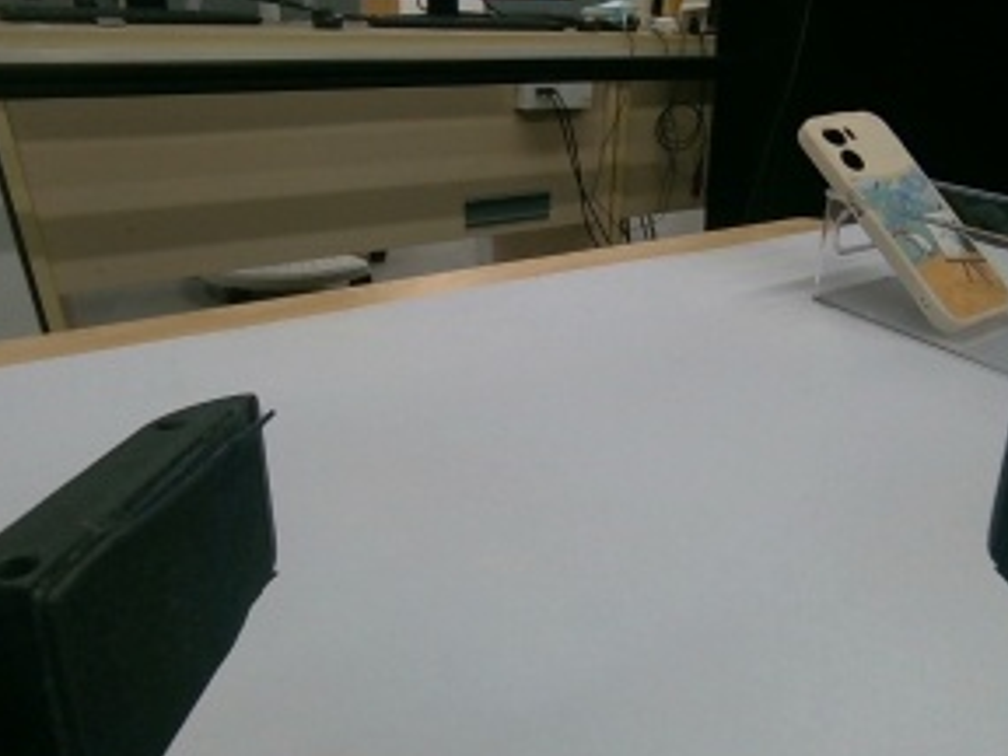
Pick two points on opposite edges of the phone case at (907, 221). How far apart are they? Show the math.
True size: about 16.3 cm
Edges: (830, 117), (981, 319)
Size in pixels = sqrt((981 - 830)^2 + (319 - 117)^2) = 252 px
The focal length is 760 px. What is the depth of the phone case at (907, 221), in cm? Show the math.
Depth = focal length * true size / size in pixels = 760 * 16.3 / 252 = 49.2 cm
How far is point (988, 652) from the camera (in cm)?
23.0
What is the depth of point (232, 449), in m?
0.082
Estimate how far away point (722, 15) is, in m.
1.471
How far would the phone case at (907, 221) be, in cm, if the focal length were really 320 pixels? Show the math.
Depth = focal length * true size / size in pixels = 320 * 16.3 / 252 = 20.7 cm
